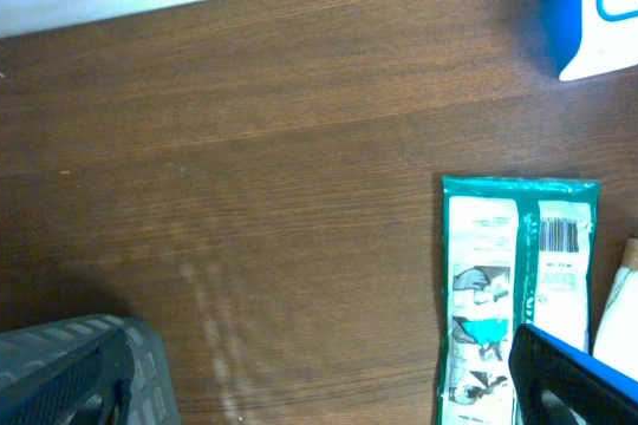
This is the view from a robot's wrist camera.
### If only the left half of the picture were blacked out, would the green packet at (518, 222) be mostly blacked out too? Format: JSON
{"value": "no"}

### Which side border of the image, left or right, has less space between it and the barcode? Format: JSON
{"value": "right"}

